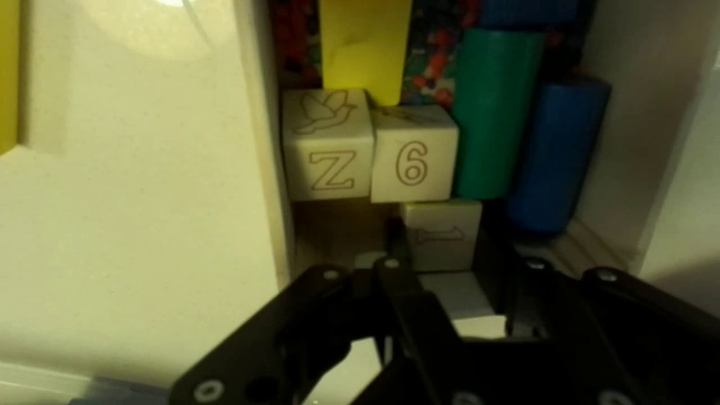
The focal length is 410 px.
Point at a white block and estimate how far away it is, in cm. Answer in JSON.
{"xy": [328, 139], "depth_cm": 12.8}
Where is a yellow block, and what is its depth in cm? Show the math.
Pixel: (363, 24)
Edges: (322, 52), (405, 52)
Size in pixels = 405 − 322 = 83 px
Physical size ≈ 2.8 cm
Depth = focal length × physical size / size in pixels = 410 × 2.8 / 83 = 13.8 cm
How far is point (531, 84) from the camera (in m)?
0.137
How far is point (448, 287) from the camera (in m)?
0.155
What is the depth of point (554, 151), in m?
0.147
